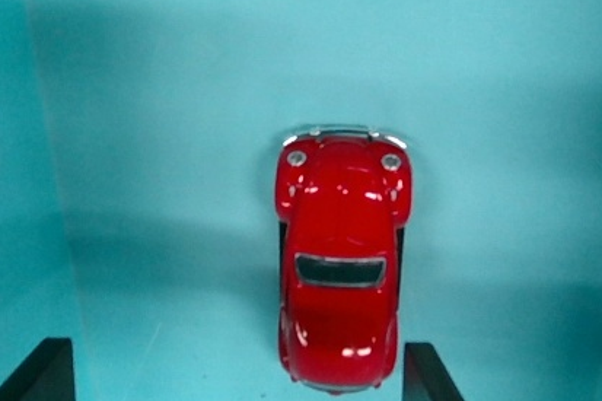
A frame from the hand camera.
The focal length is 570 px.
The lateral and vertical move bringing the gripper in line with the toy at 343,190 is 0.03 metres right and 0.04 metres up.
Only counting the approach direction, the toy at 343,190 is forward of the fingertip plane by 0.02 metres.
